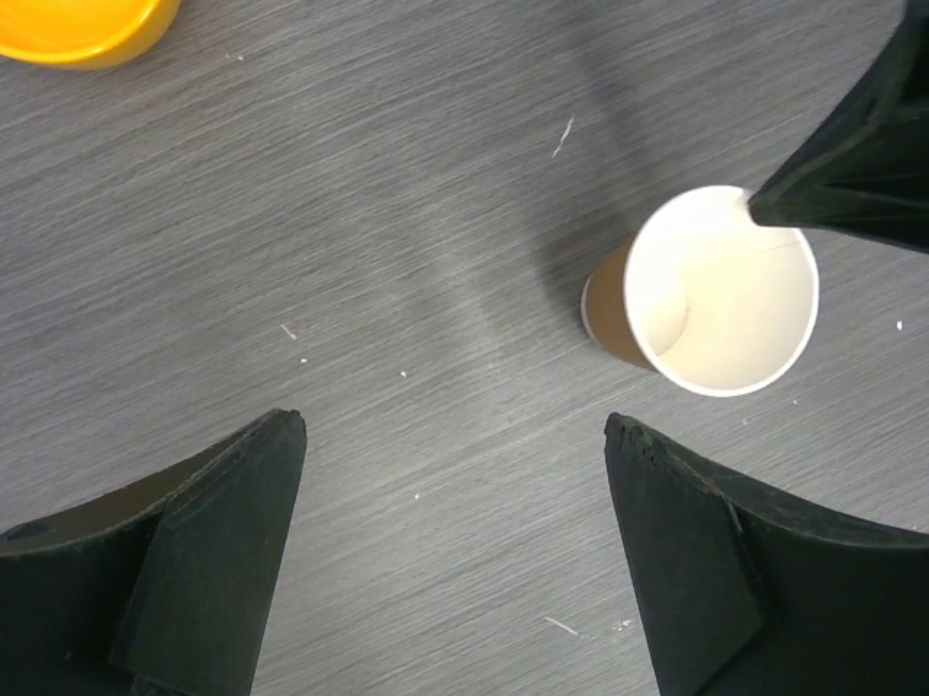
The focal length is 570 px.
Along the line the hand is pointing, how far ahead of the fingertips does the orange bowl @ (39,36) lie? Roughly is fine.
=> 8 in
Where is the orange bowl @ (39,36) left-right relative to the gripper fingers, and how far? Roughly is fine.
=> 8 in to the left
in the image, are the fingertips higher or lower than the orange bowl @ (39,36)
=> lower
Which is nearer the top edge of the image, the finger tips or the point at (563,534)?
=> the finger tips
